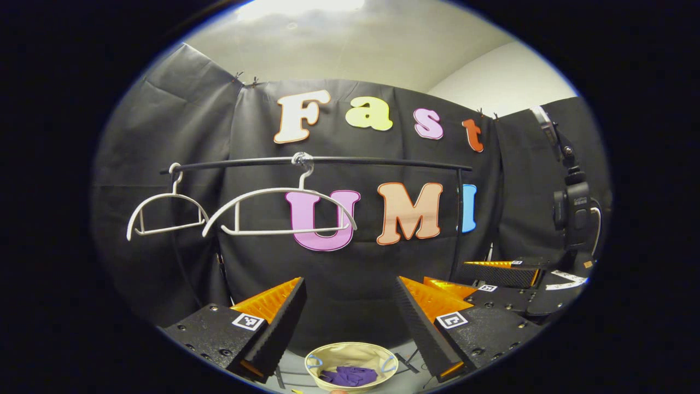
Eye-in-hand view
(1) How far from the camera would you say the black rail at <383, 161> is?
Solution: 37.4 cm
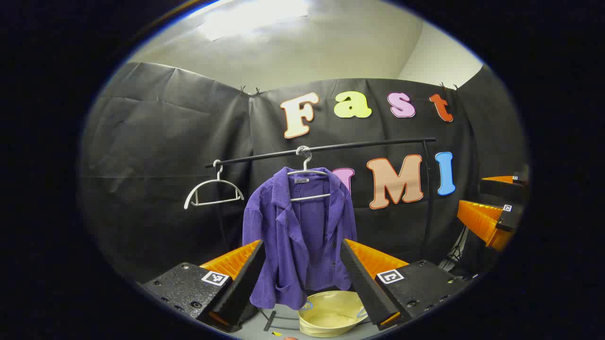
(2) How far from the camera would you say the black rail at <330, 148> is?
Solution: 46.2 cm
